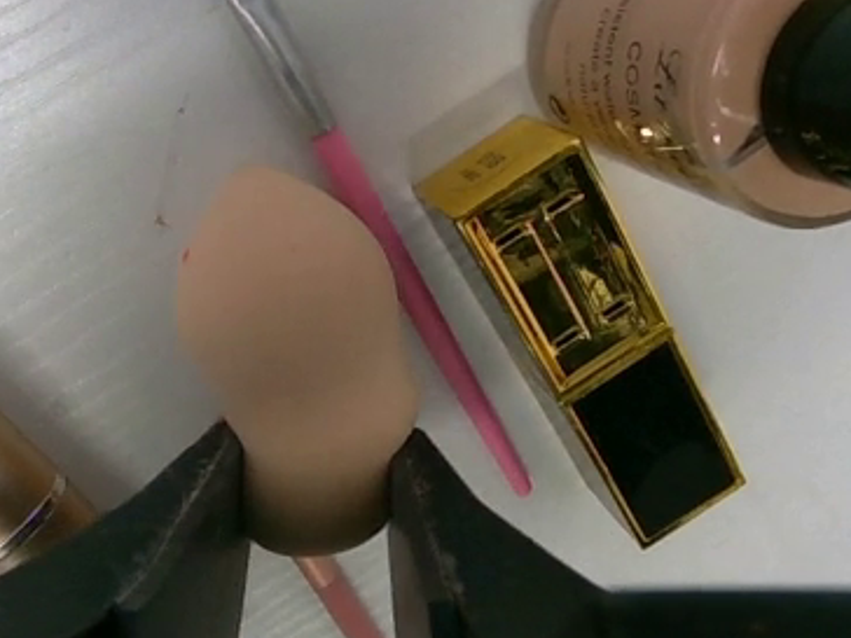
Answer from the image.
Q: If the image were rotated 90 degrees clockwise, would the black cap at <842, 85> be above or below the peach egg-shaped sponge at <284, 335>?
A: below
Q: Approaching the peach egg-shaped sponge at <284, 335> to sweep it over to the black cap at <842, 85>: come at it from the right or left, in camera terms?
A: left
Q: Using top-left origin pixel coordinates, which of the black cap at <842, 85> or the black-and-gold tube at <599, 335> has the maximum vertical coordinate?
A: the black-and-gold tube
Q: Trimming the image upward from its lower edge, which of the peach egg-shaped sponge at <284, 335> or the black cap at <842, 85> is the first to be trimmed off?
A: the peach egg-shaped sponge
